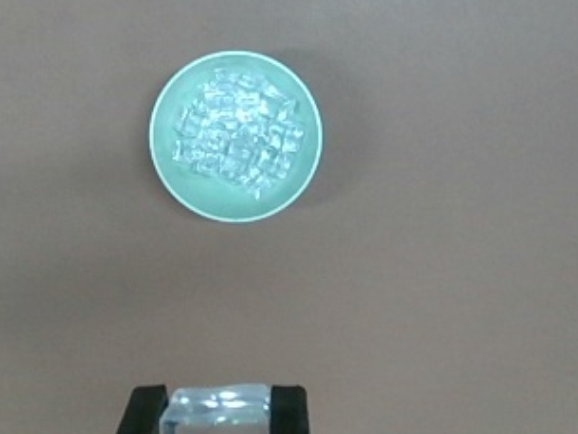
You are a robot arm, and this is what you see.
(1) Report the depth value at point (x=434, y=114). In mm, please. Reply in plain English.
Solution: The depth is 615 mm.
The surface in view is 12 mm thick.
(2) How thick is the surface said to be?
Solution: 12 mm
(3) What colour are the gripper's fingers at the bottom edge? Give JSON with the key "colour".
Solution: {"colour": "black"}
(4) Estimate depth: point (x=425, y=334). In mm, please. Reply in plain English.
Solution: 661 mm from the camera.
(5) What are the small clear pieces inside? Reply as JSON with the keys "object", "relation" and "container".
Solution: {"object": "small clear pieces", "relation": "in", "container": "round bowl"}
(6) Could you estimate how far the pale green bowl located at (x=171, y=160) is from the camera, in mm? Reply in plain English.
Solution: Approximately 589 mm.
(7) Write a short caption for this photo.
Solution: Bowl of clear pieces seen from above
